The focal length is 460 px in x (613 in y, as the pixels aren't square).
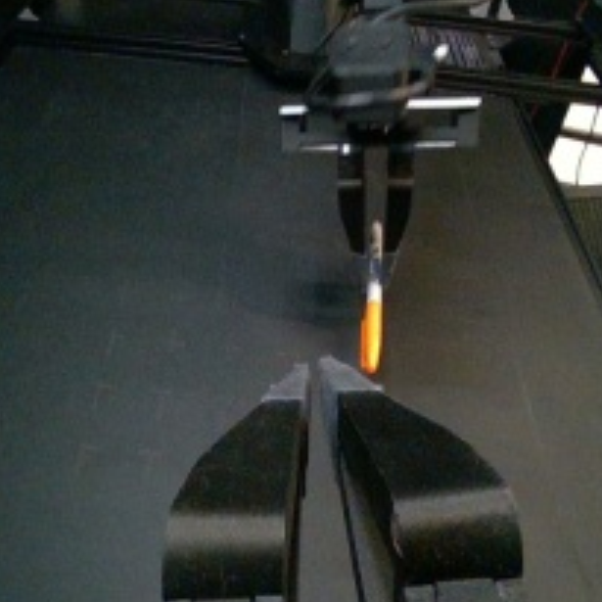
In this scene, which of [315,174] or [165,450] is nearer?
[165,450]

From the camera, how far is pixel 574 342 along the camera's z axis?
0.44 meters

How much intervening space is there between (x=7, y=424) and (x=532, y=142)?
65.7 cm

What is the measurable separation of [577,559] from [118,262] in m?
0.43

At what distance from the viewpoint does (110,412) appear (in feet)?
1.17

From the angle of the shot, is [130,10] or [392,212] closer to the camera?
[392,212]

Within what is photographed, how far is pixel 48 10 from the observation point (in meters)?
0.70

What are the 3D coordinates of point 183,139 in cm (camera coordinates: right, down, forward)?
(-14.2, -14.7, 55.7)

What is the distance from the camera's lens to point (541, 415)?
39.3 cm

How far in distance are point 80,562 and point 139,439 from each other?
74 mm

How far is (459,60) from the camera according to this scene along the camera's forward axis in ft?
2.46

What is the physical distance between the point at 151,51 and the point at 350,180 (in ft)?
1.42

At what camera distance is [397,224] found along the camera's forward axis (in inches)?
15.03

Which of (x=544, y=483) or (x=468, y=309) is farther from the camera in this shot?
(x=468, y=309)

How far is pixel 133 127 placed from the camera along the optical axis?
1.840 feet

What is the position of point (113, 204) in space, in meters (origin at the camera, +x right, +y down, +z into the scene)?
(-0.199, -0.077, 0.483)

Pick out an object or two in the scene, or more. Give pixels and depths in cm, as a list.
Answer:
- orange cap [374,318]: 37.1 cm

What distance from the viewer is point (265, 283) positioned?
0.44 m
